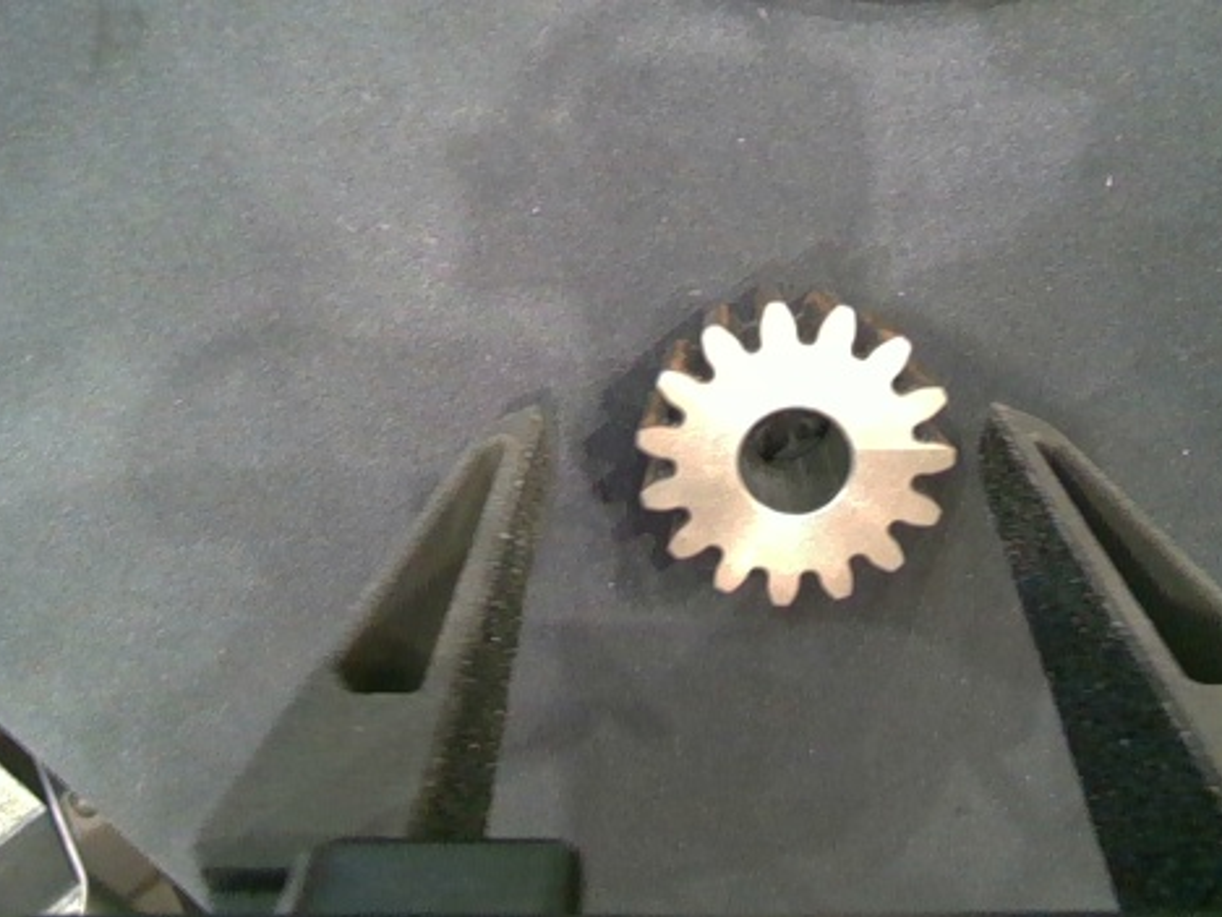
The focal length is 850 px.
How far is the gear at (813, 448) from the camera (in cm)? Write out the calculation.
Actual size ≈ 3.9 cm
Edges: (650, 472), (932, 431)
Apparent size = sqrt((932 - 650)^2 + (472 - 431)^2) = 285 px
Distance = focal length * actual size / apparent size = 850 * 3.9 / 285 = 11.6 cm
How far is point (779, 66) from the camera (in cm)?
11.8
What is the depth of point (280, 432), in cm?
13.9
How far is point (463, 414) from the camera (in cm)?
13.6
